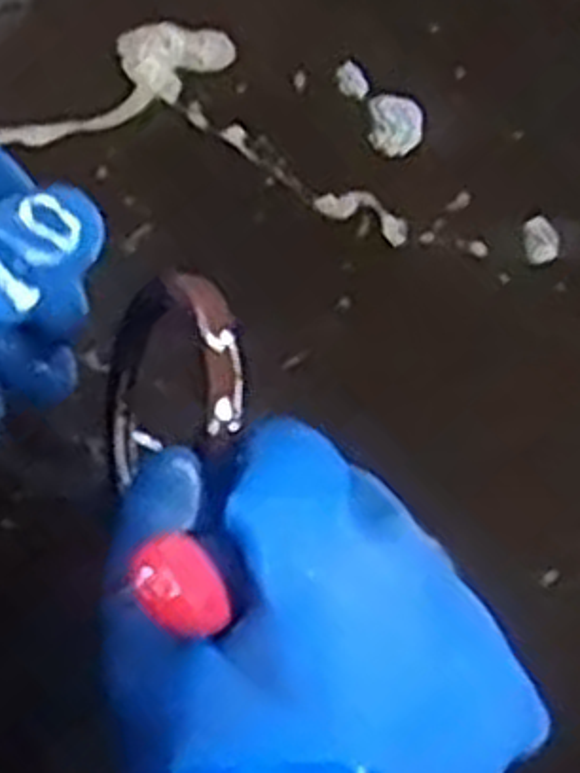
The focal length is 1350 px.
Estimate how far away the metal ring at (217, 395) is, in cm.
41.5
